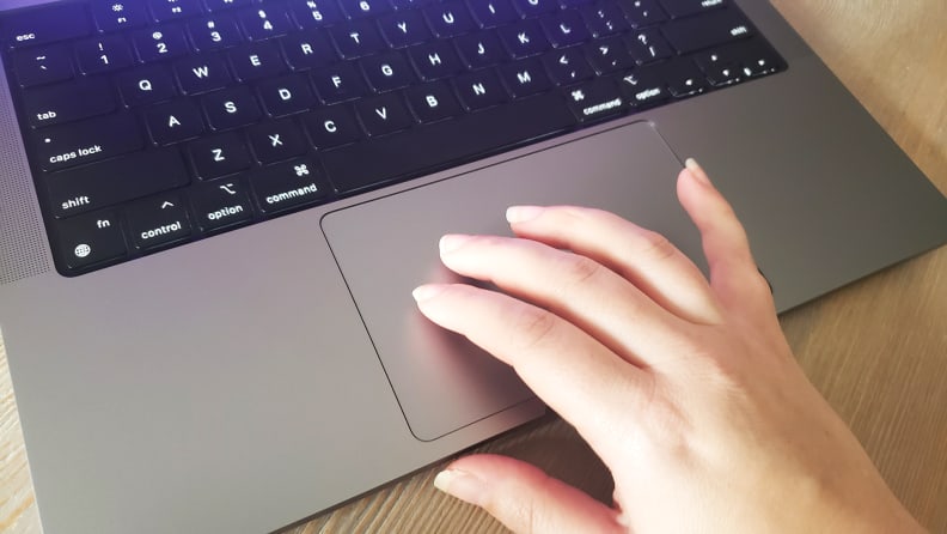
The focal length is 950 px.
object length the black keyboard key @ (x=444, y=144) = 8.1 cm
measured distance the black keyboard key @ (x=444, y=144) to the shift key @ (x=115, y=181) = 10.1 cm
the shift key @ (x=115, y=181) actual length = 4.1 cm
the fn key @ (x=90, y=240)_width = 1.8 cm
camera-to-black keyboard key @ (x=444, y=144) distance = 30.8 cm
